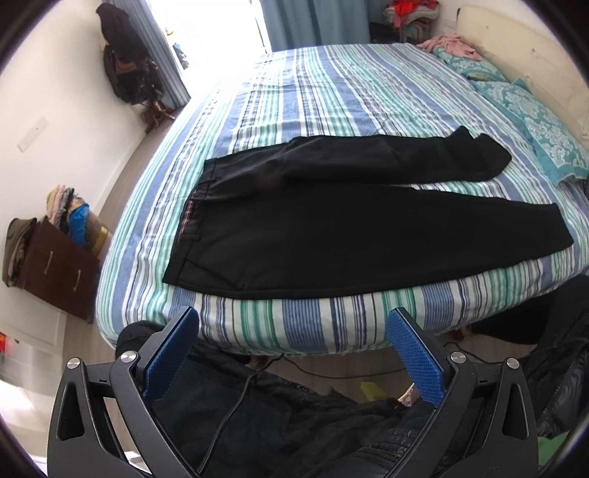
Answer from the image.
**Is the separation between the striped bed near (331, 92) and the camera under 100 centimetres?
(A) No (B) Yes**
B

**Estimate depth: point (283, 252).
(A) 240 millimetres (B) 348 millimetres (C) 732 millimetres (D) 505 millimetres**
B

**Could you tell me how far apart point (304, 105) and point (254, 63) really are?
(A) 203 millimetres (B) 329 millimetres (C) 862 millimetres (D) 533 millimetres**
C

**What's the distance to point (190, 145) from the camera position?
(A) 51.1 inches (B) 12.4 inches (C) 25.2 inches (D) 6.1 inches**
C

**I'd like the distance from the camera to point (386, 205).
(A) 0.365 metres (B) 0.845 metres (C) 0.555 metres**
A

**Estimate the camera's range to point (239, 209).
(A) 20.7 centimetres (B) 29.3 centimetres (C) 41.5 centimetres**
C

